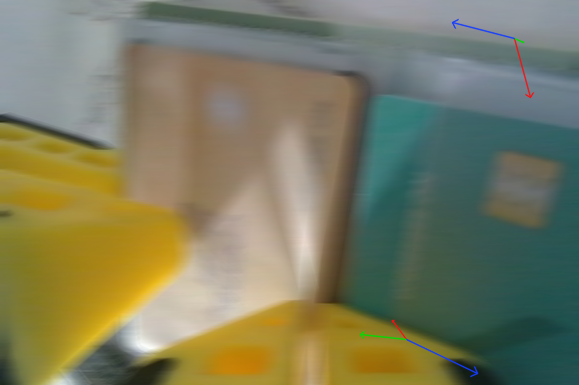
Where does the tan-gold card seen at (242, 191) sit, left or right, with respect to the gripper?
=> Left.
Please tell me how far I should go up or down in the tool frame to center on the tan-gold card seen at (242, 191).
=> Up by 3.3 centimetres.
